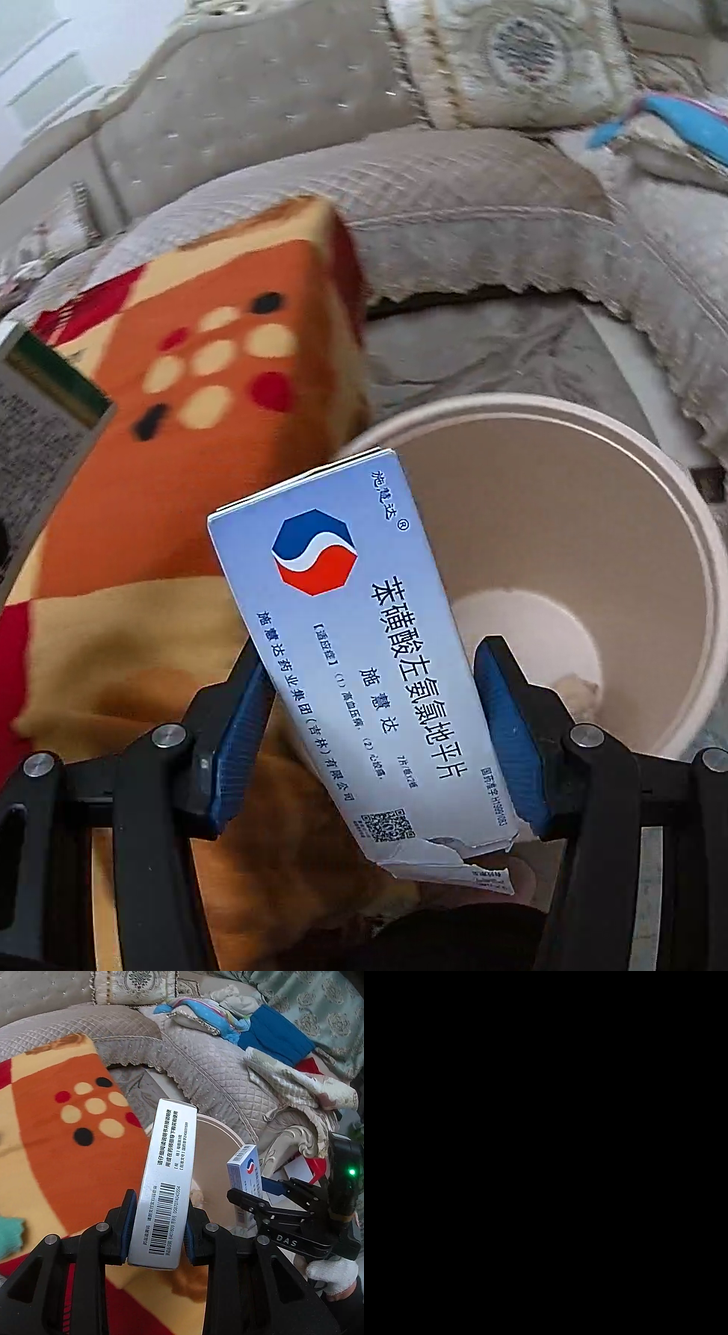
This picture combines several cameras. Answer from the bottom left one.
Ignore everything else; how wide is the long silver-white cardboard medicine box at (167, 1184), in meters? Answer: about 0.028 m
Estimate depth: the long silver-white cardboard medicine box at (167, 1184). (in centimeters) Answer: about 9.8 cm
